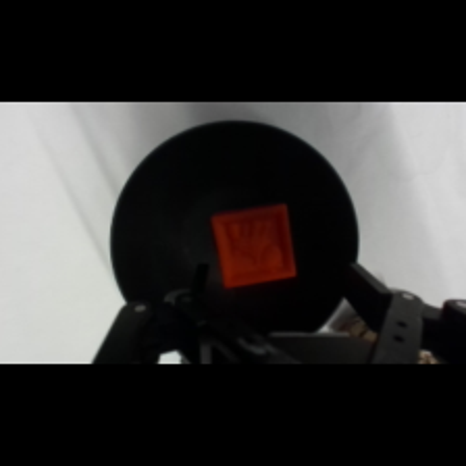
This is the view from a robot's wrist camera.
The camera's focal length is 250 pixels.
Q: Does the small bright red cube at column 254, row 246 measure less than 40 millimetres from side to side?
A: nope
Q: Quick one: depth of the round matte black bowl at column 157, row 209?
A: Around 211 millimetres.
